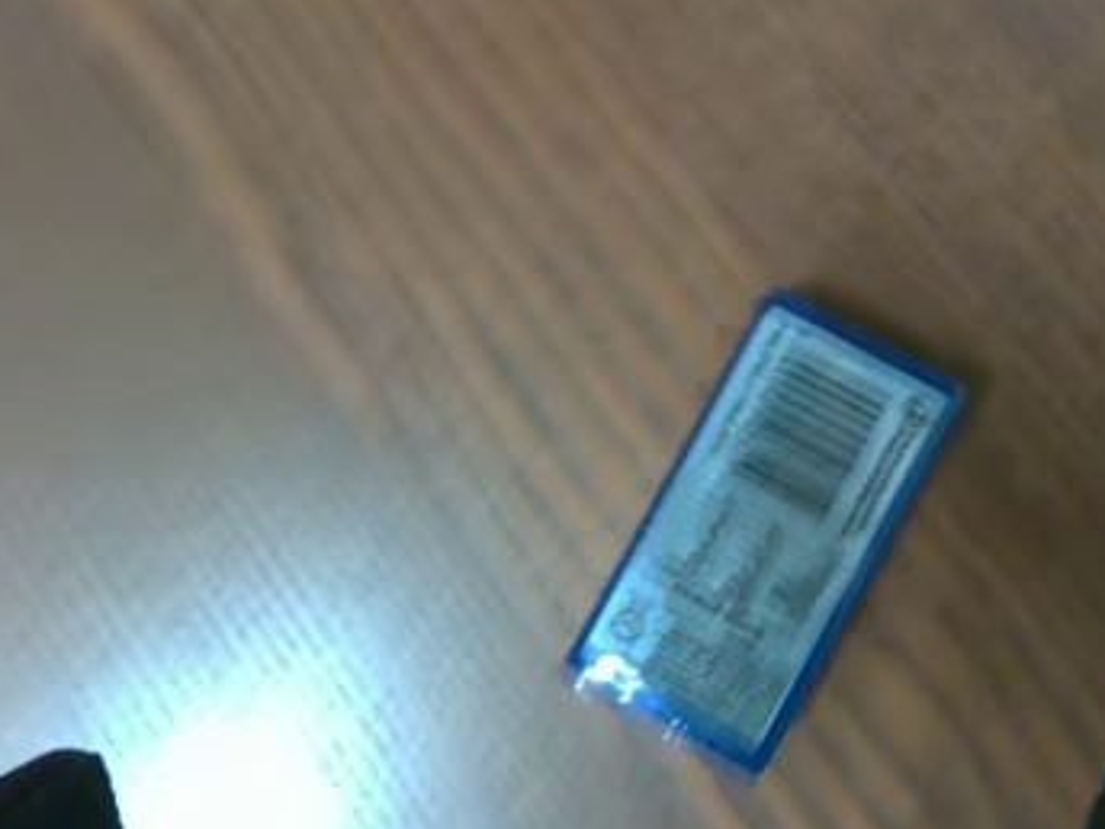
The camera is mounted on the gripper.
From this photo, how wide is the blue packet near (788, 493)? Roughly is fine. -> approx. 0.04 metres
Determine the length of the blue packet near (788, 493). Roughly is fine. -> approx. 0.08 metres
depth from camera for the blue packet near (788, 493)
Roughly is fine. -> approx. 0.18 metres
